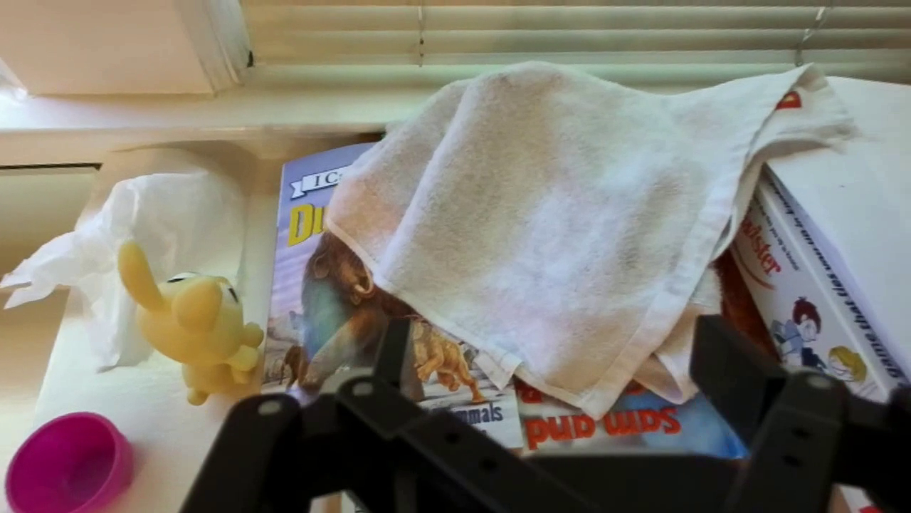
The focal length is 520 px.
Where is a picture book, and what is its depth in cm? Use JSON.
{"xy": [330, 308], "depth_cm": 32.0}
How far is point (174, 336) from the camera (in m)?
0.279
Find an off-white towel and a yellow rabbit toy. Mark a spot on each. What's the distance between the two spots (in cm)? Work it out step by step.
Off-white towel: pixel (536, 211), depth ~ 32.2 cm
Yellow rabbit toy: pixel (194, 328), depth ~ 26.3 cm
Difference across the image ~ 19.2 cm
Depth difference = 32.2 - 26.3 = 5.9 cm
Distance = sqrt(difference across the image**2 + depth difference**2) = sqrt(19.2**2 + 5.9**2) = 20.1 cm
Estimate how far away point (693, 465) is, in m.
0.092
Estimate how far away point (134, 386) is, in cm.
34.7
